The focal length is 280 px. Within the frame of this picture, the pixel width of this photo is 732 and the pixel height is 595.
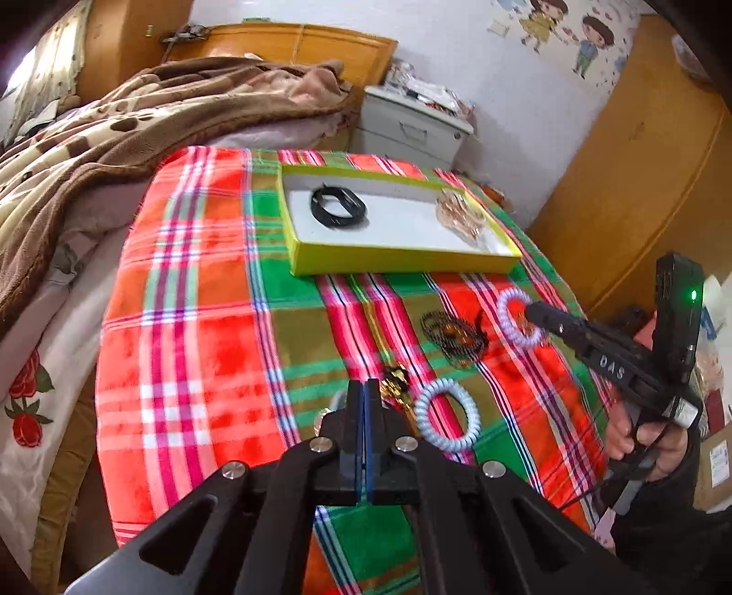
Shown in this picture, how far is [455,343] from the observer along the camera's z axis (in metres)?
0.226

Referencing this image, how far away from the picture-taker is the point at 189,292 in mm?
180

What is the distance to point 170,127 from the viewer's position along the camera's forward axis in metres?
0.335

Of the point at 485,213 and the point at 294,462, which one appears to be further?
the point at 485,213

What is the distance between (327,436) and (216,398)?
0.320ft

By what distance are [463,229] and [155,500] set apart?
1.304 ft

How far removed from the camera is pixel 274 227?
0.828 ft

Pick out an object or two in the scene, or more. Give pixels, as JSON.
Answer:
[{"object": "white coil hair tie", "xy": [446, 419]}, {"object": "dark bead bracelet", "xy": [453, 334]}]

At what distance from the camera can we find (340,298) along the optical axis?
0.221 metres

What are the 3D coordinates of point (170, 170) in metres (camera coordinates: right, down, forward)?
(-0.252, -0.190, 0.272)

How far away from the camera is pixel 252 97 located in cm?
48.6

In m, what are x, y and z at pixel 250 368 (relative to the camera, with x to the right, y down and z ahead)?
(-0.070, 0.033, 0.164)

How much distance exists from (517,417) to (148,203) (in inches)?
16.60

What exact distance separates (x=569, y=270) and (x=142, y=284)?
4.329 feet

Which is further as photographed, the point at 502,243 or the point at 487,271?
the point at 502,243

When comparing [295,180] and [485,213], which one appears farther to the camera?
[485,213]

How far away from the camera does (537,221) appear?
127.5 centimetres

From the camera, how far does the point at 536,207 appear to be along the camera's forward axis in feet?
4.158
